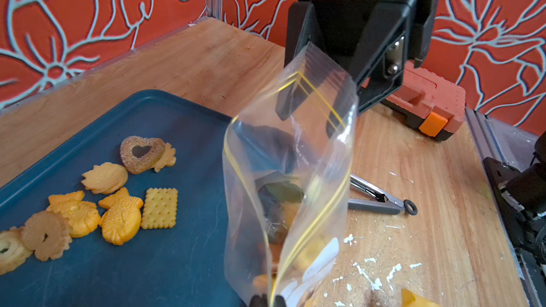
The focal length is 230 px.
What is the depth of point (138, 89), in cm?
39.3
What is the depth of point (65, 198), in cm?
23.7
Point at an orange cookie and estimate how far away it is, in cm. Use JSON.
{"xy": [46, 230], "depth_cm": 20.5}
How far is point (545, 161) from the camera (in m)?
0.356
